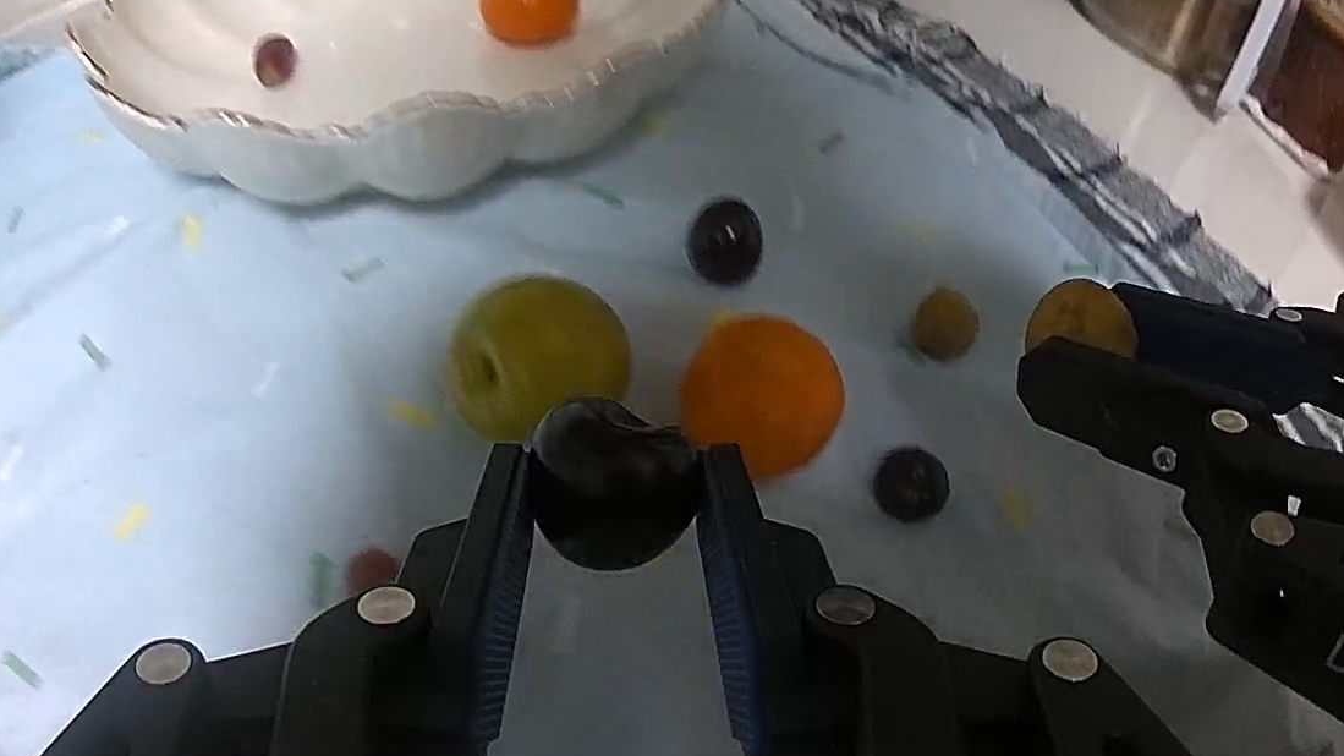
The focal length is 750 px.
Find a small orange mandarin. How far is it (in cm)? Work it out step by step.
Position in the image: (528, 3)
Endpoints: (477, 3), (581, 3)
Span in the image = 581 - 477 = 104 px
Real span: about 4.8 cm
Distance = focal length * real span / span in the image = 750 * 4.8 / 104 = 34.6 cm
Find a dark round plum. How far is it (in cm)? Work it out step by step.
Position in the image: (728, 239)
Endpoints: (724, 197), (724, 286)
Span in the image = 286 - 197 = 89 px
Real span: about 3.0 cm
Distance = focal length * real span / span in the image = 750 * 3.0 / 89 = 25.3 cm
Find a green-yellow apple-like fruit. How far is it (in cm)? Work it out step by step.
Position in the image: (538, 355)
Endpoints: (447, 387), (618, 317)
Span in the image = sqrt((618 - 447)^2 + (387 - 317)^2) = 185 px
Real span: about 4.8 cm
Distance = focal length * real span / span in the image = 750 * 4.8 / 185 = 19.5 cm
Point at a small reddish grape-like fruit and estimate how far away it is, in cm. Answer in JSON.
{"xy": [275, 58], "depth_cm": 31.2}
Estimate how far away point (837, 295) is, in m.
0.250
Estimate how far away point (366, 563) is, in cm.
17.5
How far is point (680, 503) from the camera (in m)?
0.114
